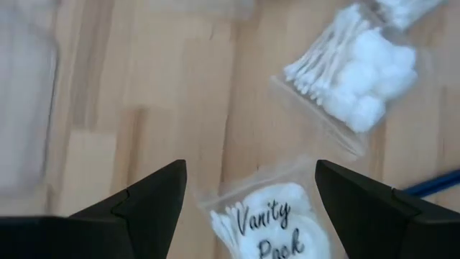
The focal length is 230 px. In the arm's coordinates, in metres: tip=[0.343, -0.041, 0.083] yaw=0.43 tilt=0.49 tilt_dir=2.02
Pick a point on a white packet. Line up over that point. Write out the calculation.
White packet: at (269, 226)
Spot straight below the gripper: (245, 168)
Offset right in the image ≈ 0.016 m
Offset up in the image ≈ -0.042 m
Image right, in the arm's axes = (cos(yaw), sin(yaw)) = (cos(0.43), sin(0.43)) = (0.909, 0.417)
Image up, in the arm's axes = (-sin(yaw), cos(yaw)) = (-0.417, 0.909)
Move = offset right × image right + offset up × image up = 0.016 × (0.909, 0.417) + (-0.042) × (-0.417, 0.909) = (0.032, -0.032) m
New position = tip + move = (0.343, -0.041) + (0.032, -0.032) = (0.375, -0.073) m
Distance to move = √(0.032² + (-0.032)²) = 0.045 m
Lined up before the move (within 0.02 m)? 0.045 ≥ 0.02, so no
